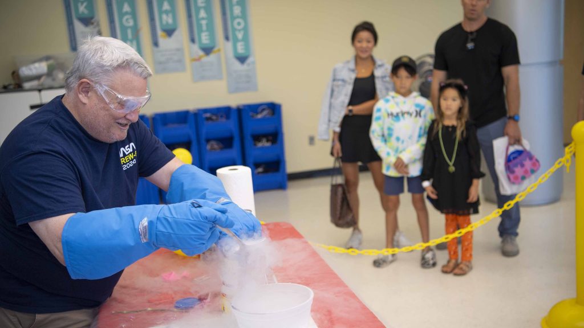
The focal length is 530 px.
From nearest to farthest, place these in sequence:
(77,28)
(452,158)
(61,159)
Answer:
(61,159) < (452,158) < (77,28)

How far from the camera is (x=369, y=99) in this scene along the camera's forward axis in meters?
3.72

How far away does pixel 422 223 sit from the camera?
3.52m

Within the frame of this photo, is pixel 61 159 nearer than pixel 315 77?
Yes

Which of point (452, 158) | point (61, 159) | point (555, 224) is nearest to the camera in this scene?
point (61, 159)

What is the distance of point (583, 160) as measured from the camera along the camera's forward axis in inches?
91.4

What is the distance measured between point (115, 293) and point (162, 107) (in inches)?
164

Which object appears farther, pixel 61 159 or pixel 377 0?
pixel 377 0

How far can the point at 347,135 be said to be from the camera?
12.2 ft

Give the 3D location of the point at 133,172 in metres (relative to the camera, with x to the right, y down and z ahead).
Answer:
(-0.51, 0.03, 1.71)

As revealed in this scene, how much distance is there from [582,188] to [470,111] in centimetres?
121

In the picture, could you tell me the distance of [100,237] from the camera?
123cm

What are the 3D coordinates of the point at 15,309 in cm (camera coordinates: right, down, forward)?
(-76, 40, 146)

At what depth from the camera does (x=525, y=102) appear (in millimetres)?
4266

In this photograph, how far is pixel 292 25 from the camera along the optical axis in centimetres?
583

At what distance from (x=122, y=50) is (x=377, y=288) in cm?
226

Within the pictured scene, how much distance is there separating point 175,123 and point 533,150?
11.3ft

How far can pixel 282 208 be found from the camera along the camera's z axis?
5020 millimetres

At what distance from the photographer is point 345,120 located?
3.75m

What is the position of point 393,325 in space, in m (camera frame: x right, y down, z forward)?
(0.52, 0.83, 2.73)

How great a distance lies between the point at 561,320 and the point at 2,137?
449cm

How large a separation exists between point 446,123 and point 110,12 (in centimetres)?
374

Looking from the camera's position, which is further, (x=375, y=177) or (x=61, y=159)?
(x=375, y=177)
